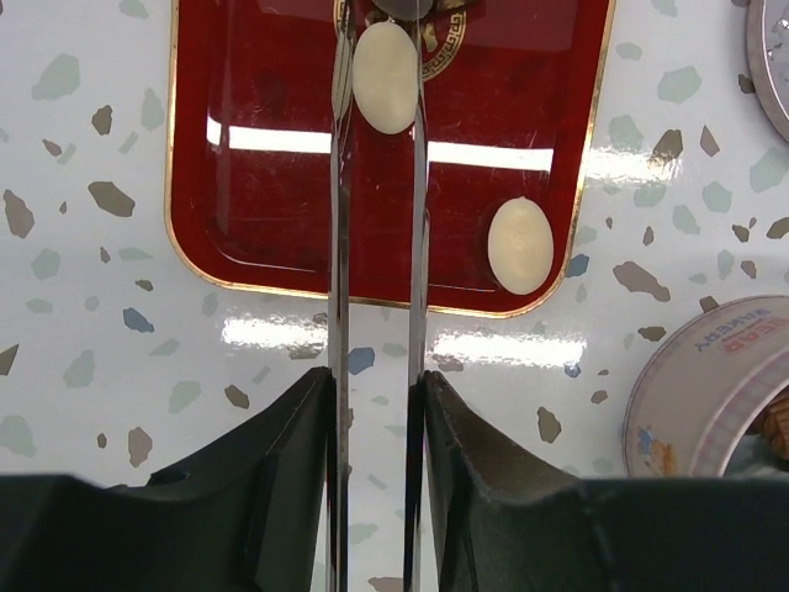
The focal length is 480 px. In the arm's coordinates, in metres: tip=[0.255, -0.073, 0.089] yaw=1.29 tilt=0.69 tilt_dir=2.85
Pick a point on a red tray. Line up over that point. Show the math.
Red tray: pixel (513, 67)
Where the gripper would land: (381, 327)
Offset right in the image: about 0.057 m
Offset up in the image: about 0.114 m
Image right, in the arm's axes = (cos(yaw), sin(yaw)) = (cos(1.29), sin(1.29)) = (0.277, 0.961)
Image up, in the arm's axes = (-sin(yaw), cos(yaw)) = (-0.961, 0.277)
Move = offset right * image right + offset up * image up = 0.057 * (0.277, 0.961) + 0.114 * (-0.961, 0.277) = (-0.094, 0.086) m
Target = tip + move = (0.255, -0.073) + (-0.094, 0.086) = (0.161, 0.013) m
Distance to move = sqrt((-0.094)^2 + 0.086^2) = 0.127 m
Lined up before the move (within 0.02 m)? 0.127 >= 0.02, so no
